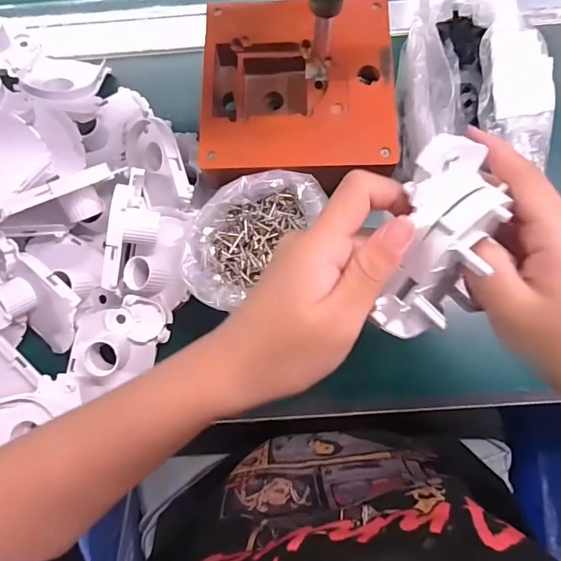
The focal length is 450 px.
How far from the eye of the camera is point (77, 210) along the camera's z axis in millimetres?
351

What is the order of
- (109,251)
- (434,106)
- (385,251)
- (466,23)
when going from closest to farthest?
(385,251), (109,251), (434,106), (466,23)

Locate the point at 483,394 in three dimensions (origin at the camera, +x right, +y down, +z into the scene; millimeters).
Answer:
(155, 85, 343)

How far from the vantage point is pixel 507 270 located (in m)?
0.203

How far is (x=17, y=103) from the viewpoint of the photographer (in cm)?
34.5

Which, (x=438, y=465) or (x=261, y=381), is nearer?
(x=261, y=381)

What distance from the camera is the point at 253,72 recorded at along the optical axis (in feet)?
1.247

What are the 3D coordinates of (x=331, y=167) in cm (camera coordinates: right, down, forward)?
(4.0, -8.8, 34.0)

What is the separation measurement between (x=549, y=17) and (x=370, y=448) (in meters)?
0.442

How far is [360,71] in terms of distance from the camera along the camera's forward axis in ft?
1.144

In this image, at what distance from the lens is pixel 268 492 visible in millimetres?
333

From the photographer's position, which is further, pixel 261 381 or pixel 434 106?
pixel 434 106

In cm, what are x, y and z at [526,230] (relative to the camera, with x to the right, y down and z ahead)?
(11.5, -2.4, 20.5)

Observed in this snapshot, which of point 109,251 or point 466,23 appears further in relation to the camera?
point 466,23

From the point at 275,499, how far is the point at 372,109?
296 millimetres

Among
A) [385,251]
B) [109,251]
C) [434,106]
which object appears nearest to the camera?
[385,251]

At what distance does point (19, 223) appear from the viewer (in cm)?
34.8

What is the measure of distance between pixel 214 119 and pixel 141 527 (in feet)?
1.473

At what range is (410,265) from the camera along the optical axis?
20.6 cm

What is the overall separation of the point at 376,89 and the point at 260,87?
0.340ft

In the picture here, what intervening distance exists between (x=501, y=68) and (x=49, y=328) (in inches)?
17.55

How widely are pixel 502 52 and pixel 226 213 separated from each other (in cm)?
28.4

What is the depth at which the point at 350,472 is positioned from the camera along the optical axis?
35.7cm
